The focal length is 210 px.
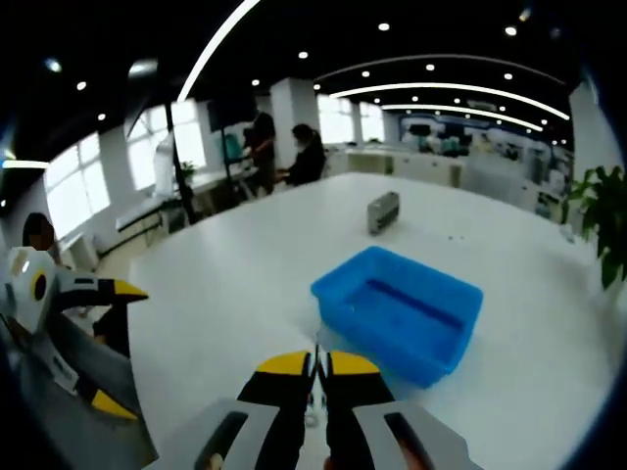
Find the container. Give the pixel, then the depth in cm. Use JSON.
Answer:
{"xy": [402, 308], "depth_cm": 24.1}

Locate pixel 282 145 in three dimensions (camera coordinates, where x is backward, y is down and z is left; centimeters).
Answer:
(-377.4, -210.9, 68.7)

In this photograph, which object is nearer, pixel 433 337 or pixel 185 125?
pixel 433 337

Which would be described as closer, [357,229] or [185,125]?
[357,229]

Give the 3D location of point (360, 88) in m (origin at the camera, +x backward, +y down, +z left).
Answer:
(-3.851, -3.942, -1.065)

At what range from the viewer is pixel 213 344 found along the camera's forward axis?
0.215 metres

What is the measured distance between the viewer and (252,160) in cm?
216.1

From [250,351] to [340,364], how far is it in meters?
0.160

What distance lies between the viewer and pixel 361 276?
0.917 feet

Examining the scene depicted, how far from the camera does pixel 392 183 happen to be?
0.844m

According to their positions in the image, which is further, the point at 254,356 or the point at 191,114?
the point at 191,114

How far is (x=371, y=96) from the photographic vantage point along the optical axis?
4.635 meters

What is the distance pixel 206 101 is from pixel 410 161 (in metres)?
3.925

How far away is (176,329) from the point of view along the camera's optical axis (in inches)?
9.15

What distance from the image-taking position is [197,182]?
198.3 cm

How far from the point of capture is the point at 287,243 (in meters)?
0.431

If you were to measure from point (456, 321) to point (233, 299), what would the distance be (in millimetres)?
311

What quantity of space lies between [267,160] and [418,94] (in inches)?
192.87
